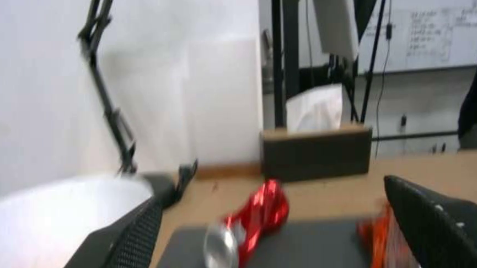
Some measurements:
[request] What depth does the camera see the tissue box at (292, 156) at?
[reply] Depth: 56 cm.
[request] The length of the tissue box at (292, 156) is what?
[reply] 23 cm, roughly.
